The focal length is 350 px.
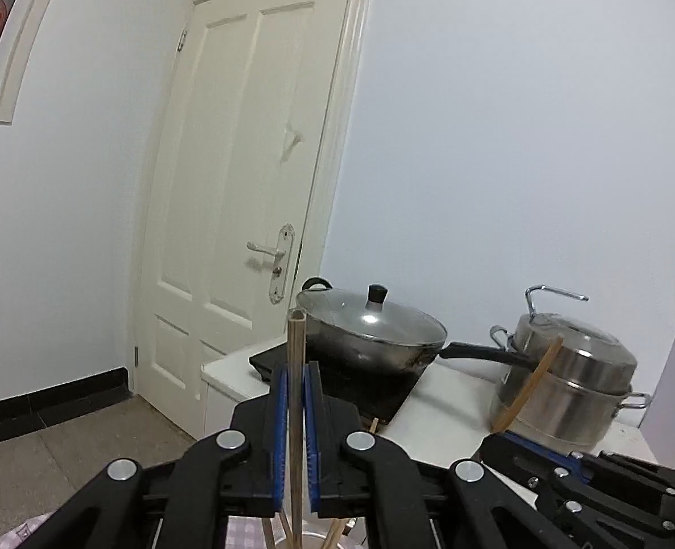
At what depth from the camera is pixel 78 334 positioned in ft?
4.237

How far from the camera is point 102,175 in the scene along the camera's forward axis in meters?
1.237

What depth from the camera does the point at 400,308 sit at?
0.798 metres

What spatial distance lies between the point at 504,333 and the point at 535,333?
0.602ft

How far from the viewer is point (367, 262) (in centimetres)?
98.4

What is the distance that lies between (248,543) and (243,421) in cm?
39.0

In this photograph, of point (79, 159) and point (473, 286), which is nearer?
point (473, 286)

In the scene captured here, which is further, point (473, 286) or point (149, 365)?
point (149, 365)

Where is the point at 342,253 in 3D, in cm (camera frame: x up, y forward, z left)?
(6.0, 101.5, -1.6)

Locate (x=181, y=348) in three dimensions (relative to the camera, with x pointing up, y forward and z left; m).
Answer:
(-0.313, 1.366, 0.656)

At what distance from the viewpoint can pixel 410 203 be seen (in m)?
0.919

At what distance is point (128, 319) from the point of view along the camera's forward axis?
1517 mm

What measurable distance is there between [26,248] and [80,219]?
0.280 metres

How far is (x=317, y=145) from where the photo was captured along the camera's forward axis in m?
1.018

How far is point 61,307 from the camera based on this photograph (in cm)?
118.8

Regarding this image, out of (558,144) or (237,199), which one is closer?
(558,144)

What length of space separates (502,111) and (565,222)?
0.324 metres
